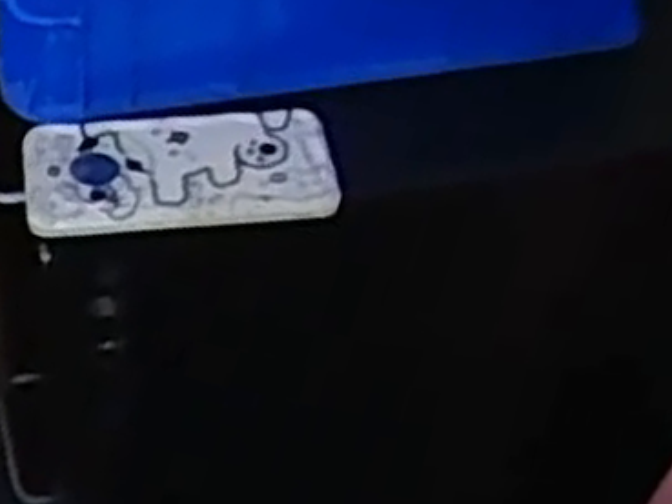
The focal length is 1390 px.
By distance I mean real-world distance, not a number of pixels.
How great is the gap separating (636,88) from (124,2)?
1.018 feet

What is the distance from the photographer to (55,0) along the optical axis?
71.9cm

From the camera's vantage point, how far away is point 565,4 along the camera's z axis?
803 mm

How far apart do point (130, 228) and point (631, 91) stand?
0.315m

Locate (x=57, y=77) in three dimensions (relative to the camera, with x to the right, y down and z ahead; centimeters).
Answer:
(-15.4, -9.7, 75.4)

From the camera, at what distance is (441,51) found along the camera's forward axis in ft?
2.654

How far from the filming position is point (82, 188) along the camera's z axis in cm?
72.1

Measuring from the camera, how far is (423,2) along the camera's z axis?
30.69 inches

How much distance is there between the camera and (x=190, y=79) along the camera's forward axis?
0.783 meters

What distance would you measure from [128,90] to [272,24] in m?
0.089

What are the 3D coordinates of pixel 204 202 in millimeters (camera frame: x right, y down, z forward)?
(-69, -26, 727)

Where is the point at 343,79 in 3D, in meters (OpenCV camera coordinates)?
(0.004, -0.101, 0.807)

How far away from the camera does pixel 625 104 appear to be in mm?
827

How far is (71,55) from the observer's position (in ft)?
2.455

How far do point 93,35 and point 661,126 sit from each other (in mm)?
333

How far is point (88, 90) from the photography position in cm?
76.6
